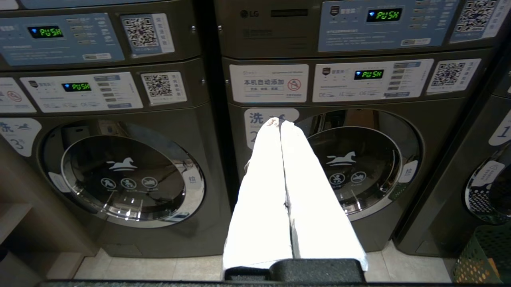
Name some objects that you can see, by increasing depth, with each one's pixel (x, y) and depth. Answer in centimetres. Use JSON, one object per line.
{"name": "gray washing machine", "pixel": [248, 29], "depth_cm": 57.4}
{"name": "gray washing machine", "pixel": [55, 34], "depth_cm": 57.5}
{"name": "gray washing machine", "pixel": [376, 127], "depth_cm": 76.0}
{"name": "gray washing machine", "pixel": [132, 152], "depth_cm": 83.7}
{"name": "gray washing machine", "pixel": [469, 189], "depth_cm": 90.0}
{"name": "green plastic basket", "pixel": [473, 266], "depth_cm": 98.9}

